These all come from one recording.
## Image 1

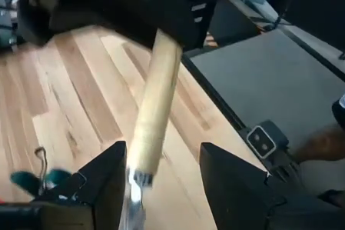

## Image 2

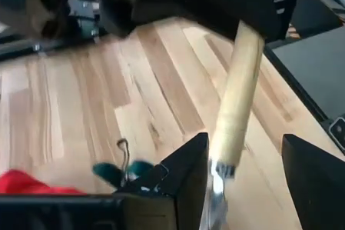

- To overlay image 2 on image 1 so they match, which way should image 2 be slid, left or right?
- Left.
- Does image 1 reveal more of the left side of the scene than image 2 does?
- No.
